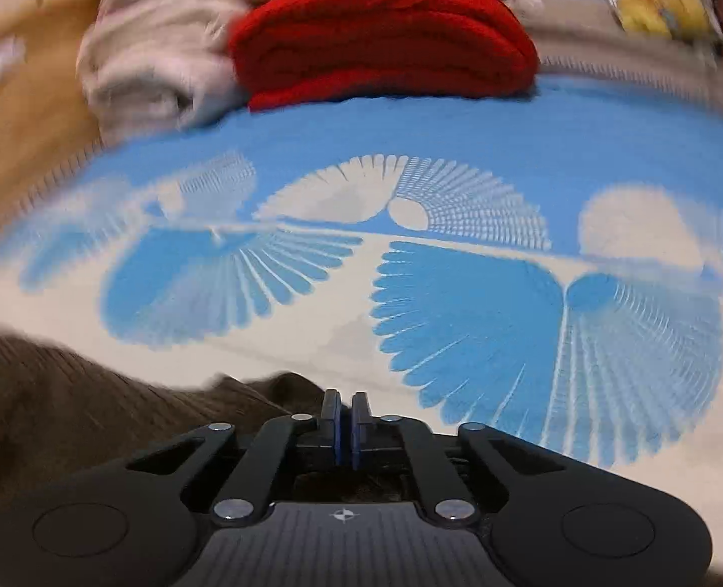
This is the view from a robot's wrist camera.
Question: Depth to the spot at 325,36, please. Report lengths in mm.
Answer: Looks like 563mm.

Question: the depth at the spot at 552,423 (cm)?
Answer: About 18cm from the camera.

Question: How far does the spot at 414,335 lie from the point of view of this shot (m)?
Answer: Its depth is about 0.24m.

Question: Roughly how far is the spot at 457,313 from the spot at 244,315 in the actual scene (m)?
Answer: Approximately 0.16m.

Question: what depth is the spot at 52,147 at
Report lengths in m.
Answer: About 0.77m from the camera.

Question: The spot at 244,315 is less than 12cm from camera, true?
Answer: No

